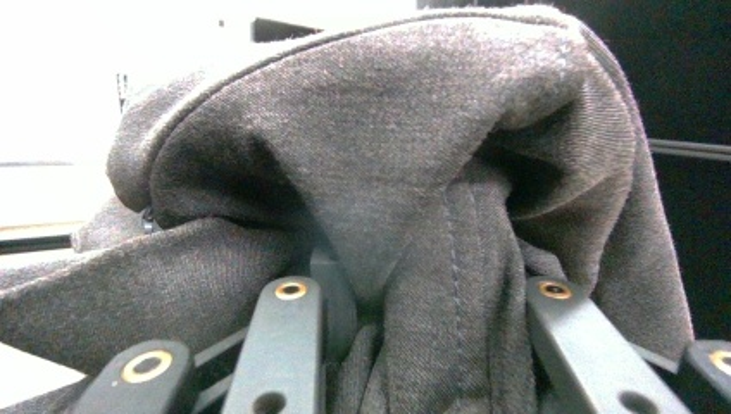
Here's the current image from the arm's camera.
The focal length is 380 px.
Prompt: What's the length of the vector from the spot at pixel (x=411, y=109) to the spot at pixel (x=485, y=106), in metres?
Response: Best guess: 0.013 metres.

Prompt: From the camera, how far is the spot at pixel (x=614, y=340), in metres?
Response: 0.062 metres.

Prompt: Let me know the depth of the spot at pixel (x=411, y=109). [metres]
Response: It's 0.071 metres away.

Prompt: Depth estimate for the spot at pixel (x=485, y=106), please. [metres]
Response: Maybe 0.066 metres.

